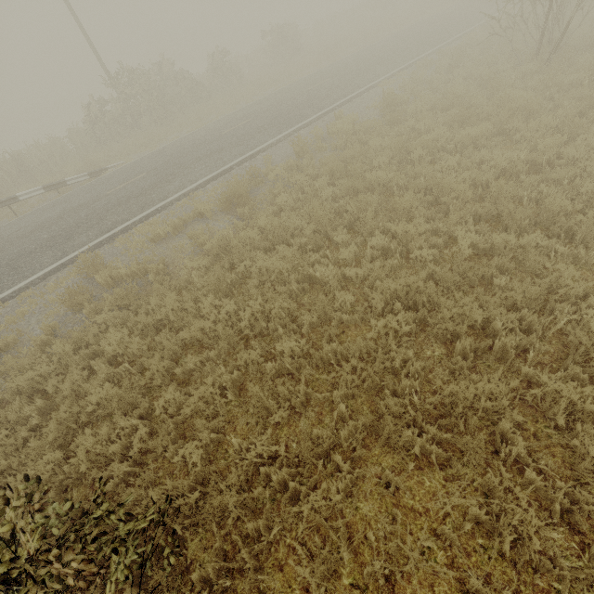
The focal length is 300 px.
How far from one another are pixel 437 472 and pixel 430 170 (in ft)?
21.3

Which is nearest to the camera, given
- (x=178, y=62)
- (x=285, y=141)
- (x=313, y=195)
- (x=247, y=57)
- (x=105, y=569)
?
(x=105, y=569)

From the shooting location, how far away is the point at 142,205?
1033 centimetres

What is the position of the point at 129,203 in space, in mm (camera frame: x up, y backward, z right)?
(3352, -10672, -6020)

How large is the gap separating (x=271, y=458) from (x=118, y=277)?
20.2 ft

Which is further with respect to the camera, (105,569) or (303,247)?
(303,247)

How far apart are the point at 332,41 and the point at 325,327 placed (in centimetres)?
3231

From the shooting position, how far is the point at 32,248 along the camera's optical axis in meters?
9.88

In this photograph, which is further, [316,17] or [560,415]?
[316,17]

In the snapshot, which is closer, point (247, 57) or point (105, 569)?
point (105, 569)

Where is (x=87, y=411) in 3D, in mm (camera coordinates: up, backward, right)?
(-1894, -4906, -3457)

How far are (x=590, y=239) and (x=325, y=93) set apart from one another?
551 inches

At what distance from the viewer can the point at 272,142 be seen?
39.0 ft

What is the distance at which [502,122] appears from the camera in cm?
821

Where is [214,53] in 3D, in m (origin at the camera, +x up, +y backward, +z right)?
(18.02, -21.97, -6.08)

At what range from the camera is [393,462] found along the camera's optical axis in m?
3.52

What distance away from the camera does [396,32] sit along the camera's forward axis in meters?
22.7

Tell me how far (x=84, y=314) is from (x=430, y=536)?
24.2 ft

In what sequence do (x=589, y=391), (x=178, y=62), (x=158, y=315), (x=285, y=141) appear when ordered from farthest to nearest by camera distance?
(x=178, y=62), (x=285, y=141), (x=158, y=315), (x=589, y=391)

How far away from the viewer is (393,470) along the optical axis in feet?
11.4

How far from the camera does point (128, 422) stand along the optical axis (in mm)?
4355

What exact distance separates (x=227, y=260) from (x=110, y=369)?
3.22 metres
